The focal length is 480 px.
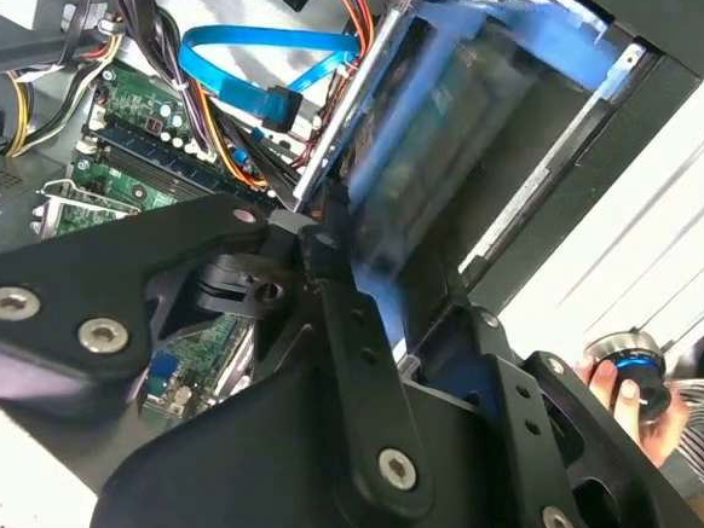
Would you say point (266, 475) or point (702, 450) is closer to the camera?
point (266, 475)

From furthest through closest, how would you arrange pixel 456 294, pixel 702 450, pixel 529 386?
pixel 702 450, pixel 456 294, pixel 529 386

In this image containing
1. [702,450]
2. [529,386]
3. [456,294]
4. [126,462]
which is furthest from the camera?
[702,450]

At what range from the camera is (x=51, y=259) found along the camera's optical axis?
72 millimetres

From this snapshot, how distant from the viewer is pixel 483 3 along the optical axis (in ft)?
0.549

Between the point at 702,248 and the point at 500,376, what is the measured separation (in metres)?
0.393

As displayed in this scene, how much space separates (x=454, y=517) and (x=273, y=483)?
27 mm

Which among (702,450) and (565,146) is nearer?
(565,146)

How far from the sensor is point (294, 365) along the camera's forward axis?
8.2cm

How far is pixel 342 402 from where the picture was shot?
0.069 m

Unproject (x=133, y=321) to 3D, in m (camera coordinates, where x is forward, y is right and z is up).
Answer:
(0.069, -0.031, -0.008)

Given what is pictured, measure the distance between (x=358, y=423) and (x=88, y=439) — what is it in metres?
0.036

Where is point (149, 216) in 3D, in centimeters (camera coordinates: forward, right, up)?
(9.2, -3.9, 0.9)

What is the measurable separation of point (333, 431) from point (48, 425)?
3.7 centimetres

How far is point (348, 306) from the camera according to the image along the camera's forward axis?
0.091 metres

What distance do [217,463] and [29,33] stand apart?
25.7 cm

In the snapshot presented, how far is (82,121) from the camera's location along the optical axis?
1.120ft

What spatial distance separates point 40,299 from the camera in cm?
6.5

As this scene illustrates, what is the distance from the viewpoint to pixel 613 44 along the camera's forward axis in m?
0.164

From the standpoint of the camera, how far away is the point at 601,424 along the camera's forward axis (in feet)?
0.325

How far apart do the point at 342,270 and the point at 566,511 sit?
0.203 ft

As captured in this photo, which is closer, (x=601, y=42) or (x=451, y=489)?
(x=451, y=489)

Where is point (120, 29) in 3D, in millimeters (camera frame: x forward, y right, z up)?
(283, -139, 141)
